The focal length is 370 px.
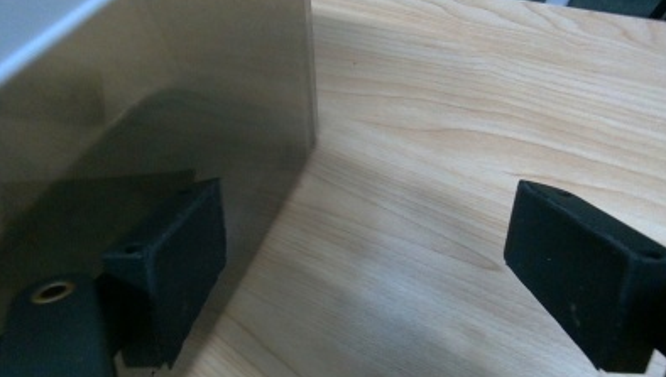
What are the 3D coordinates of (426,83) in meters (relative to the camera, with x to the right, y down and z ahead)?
(0.052, -0.058, 0.204)

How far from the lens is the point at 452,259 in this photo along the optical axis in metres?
0.15

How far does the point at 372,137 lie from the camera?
0.19m

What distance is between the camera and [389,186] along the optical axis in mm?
169

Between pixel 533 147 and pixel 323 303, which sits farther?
pixel 533 147

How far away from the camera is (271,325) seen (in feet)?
0.46

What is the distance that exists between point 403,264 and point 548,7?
201 mm

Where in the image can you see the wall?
[166,83]

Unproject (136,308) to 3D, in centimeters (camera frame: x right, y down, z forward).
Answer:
(-3.5, 2.1, 6.4)

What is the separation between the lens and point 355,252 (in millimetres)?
152

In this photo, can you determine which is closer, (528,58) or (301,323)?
(301,323)

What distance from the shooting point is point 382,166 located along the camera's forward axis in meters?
0.18

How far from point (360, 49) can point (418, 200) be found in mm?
115

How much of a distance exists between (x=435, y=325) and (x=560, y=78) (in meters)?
0.15

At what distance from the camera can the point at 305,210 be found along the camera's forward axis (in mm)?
167

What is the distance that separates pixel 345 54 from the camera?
0.746 feet

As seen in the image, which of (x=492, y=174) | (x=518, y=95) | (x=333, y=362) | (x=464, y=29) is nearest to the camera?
(x=333, y=362)

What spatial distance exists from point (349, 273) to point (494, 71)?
14.1 centimetres
